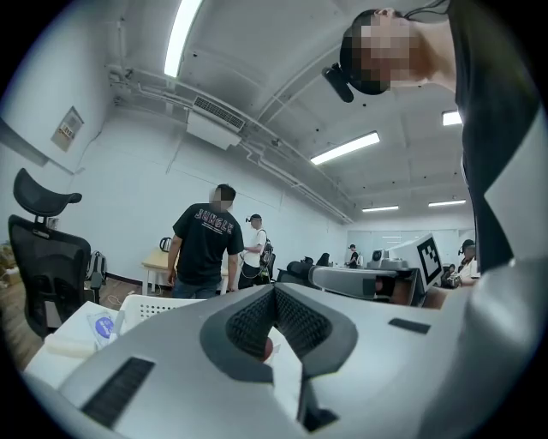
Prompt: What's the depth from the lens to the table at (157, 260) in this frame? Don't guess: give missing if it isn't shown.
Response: 3.7 ft.

